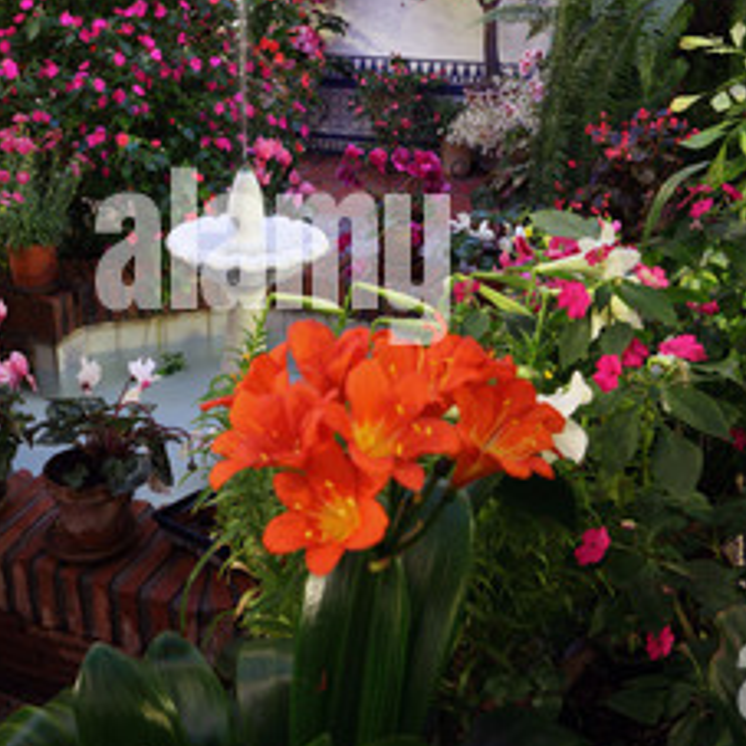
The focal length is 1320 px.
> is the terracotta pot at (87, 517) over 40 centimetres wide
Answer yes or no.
No.
